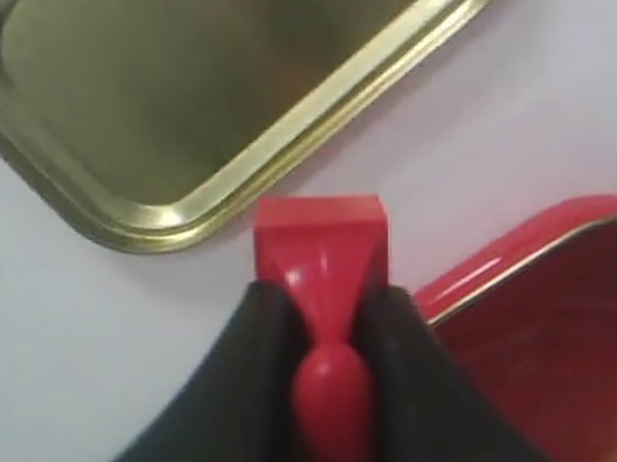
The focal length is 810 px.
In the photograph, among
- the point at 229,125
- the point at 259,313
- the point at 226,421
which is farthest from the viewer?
the point at 229,125

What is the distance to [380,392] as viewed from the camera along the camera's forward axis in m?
0.10

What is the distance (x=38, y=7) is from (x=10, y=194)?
0.05 m

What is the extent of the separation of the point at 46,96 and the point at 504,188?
4.71 inches

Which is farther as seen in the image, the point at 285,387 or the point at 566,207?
the point at 566,207

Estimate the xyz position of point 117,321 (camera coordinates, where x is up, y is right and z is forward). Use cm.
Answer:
(-2.4, -5.1, 22.1)

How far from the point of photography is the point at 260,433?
0.08 m

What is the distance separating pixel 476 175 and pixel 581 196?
0.03 meters

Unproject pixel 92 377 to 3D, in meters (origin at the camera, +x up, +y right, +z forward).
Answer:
(-0.039, -0.058, 0.226)

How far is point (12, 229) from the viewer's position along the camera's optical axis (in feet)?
0.70

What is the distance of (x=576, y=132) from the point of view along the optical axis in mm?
208

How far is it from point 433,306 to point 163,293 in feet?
0.23

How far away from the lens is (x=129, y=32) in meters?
0.20

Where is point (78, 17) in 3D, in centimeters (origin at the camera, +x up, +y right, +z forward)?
(5.3, -5.7, 19.9)

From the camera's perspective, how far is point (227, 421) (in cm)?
8.3

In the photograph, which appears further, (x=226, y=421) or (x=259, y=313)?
(x=259, y=313)

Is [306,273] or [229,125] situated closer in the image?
[306,273]

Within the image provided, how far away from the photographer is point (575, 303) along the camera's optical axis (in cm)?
21.4

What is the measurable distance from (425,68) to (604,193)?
5.8cm

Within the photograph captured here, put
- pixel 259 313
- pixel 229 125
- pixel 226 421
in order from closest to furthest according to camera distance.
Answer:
pixel 226 421, pixel 259 313, pixel 229 125

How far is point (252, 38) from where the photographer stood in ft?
0.66

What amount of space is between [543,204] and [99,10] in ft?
0.41

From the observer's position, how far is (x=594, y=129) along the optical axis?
0.21 m
